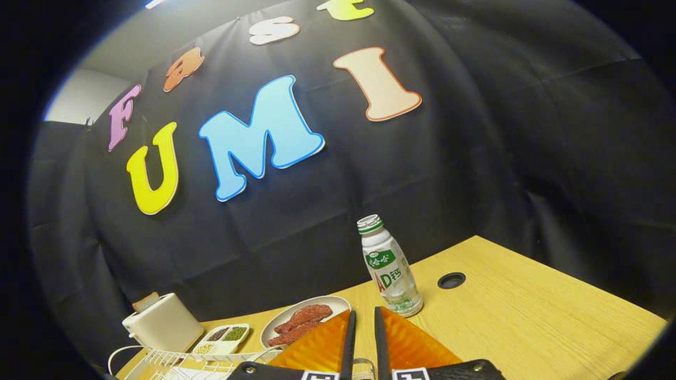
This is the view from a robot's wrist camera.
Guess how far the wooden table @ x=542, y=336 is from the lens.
17.7cm
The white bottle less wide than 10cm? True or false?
true
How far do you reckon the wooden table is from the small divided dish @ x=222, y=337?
64.4cm
